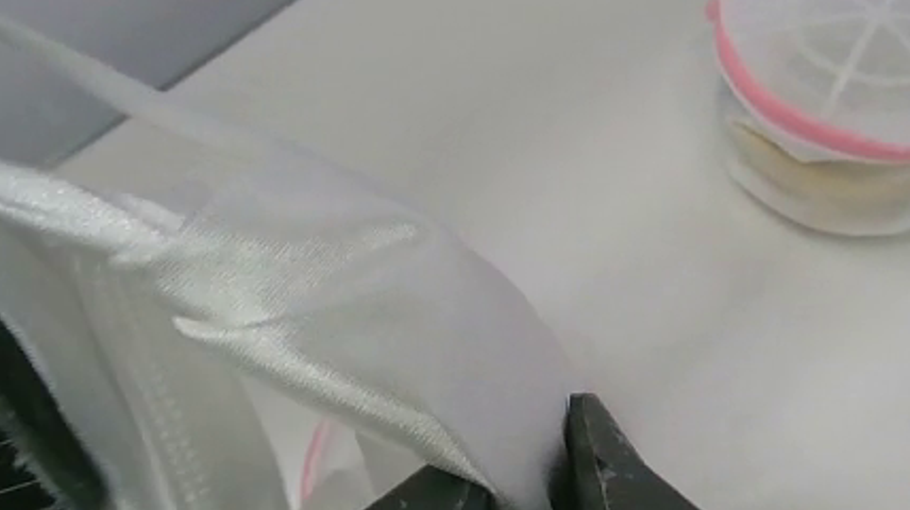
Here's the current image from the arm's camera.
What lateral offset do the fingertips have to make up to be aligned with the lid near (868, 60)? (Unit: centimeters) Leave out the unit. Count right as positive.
15.8
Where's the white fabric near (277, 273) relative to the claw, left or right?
left
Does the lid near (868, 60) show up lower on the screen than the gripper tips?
no
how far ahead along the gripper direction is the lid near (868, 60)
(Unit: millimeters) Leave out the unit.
274
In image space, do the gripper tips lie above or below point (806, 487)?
above
